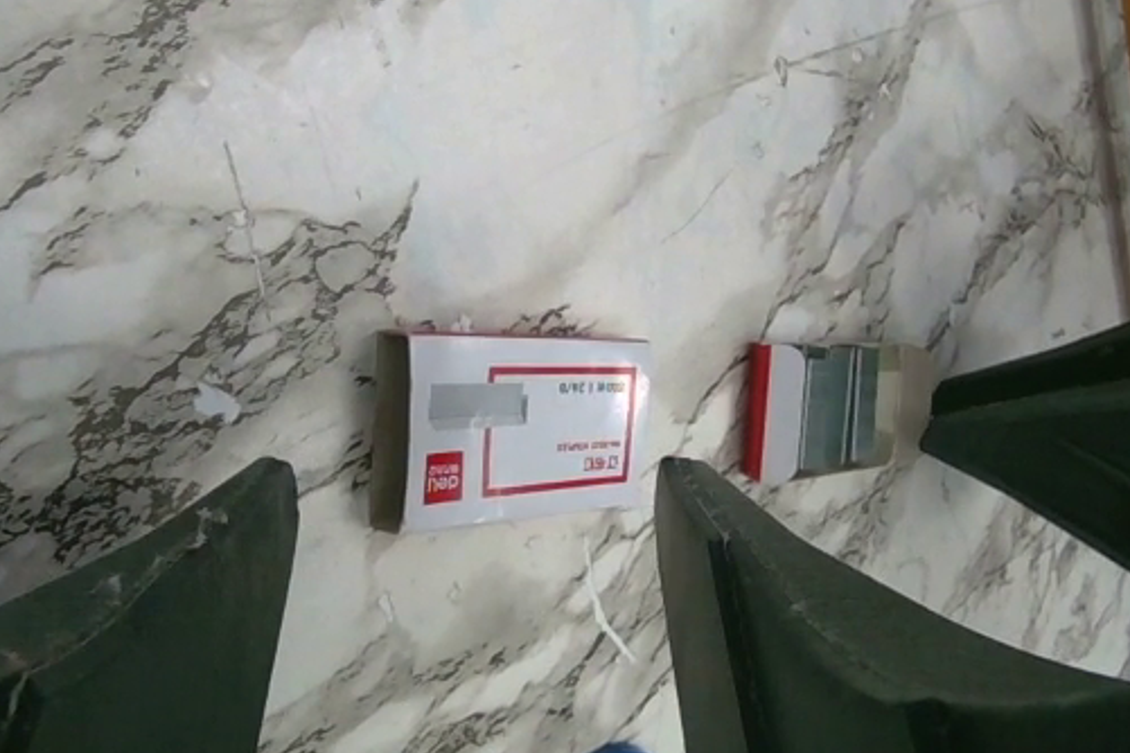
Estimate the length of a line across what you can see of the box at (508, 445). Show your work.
Physical span: about 3.8 cm
Edge pixels: (506, 518), (513, 336)
Apparent span = sqrt((513 - 506)^2 + (518 - 336)^2) = 182 px
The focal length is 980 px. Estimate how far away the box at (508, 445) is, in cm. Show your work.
Distance from the camera = focal length * physical span / apparent span = 980 * 3.8 / 182 = 20.5 cm
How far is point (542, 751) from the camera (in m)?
0.232
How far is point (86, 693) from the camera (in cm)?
7.4
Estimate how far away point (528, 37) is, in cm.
21.2
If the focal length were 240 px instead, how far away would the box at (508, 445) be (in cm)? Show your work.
Distance from the camera = focal length * physical span / apparent span = 240 * 3.8 / 182 = 5.0 cm
